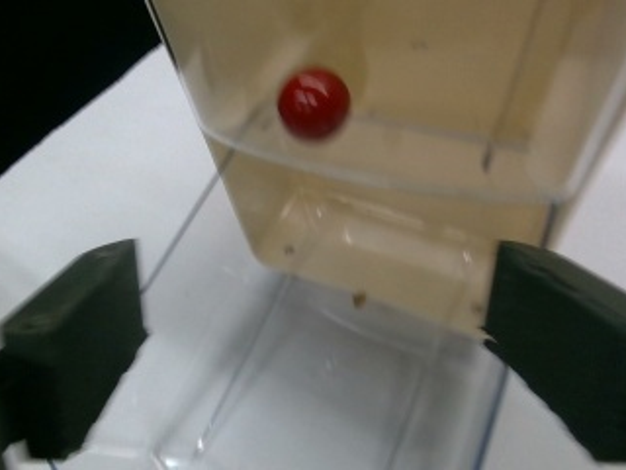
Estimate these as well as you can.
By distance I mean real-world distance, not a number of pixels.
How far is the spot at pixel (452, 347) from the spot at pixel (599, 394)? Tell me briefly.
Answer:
About 13.6 cm.
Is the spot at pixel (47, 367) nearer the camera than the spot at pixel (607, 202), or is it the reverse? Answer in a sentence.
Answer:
The spot at pixel (47, 367) is closest.
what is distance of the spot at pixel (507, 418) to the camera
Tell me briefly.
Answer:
Looks like 17.9 cm.
